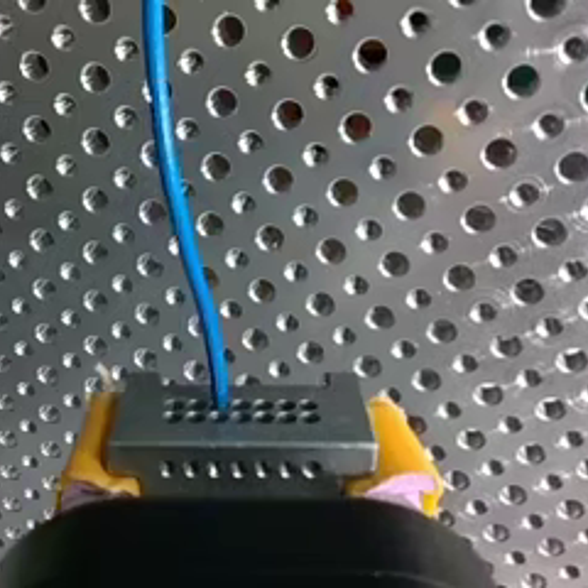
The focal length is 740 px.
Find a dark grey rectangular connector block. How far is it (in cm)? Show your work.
Pixel: (280, 447)
Edges: (111, 436), (373, 436)
Apparent span = 373 - 111 = 262 px
Real span ≈ 4.0 cm
Distance from the camera = focal length · real span / apparent span = 740 · 4.0 / 262 = 11.3 cm
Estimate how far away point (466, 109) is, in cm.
20.6
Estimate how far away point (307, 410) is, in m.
0.121
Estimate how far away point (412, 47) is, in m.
0.199
